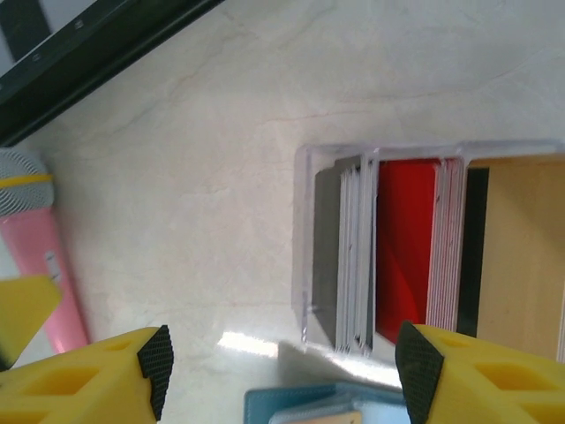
Operator: Between the spot at (440, 48) and the spot at (207, 136), how far is it (cm)?
Robot: 15.1
Operator: How far into the scene is the spot at (207, 136), counting from the camera (cm)?
Robot: 23.7
Operator: Where along the depth axis is the spot at (249, 146), counting from the camera (cm)?
Robot: 22.8
Operator: Which one is farther, camera-wise: the spot at (563, 230) or the spot at (258, 341)?
Robot: spot at (258, 341)
Operator: Estimate depth: the spot at (81, 254). (Unit: cm)
Robot: 28.1
Operator: Quick check: how far is the spot at (563, 230) from the spot at (249, 146) (cm)?
Robot: 16.9
Operator: What's the depth to the spot at (203, 52) (cm)?
Robot: 23.2
Operator: Can you estimate how far the spot at (81, 254) is from the spot at (203, 52) (cm)?
Robot: 18.6
